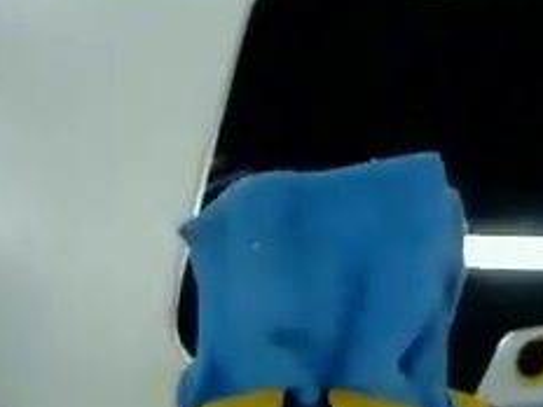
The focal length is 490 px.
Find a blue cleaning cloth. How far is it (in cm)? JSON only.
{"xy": [331, 272], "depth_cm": 11.1}
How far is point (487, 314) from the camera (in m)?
0.120
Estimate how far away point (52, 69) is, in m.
0.291
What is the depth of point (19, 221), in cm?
24.9
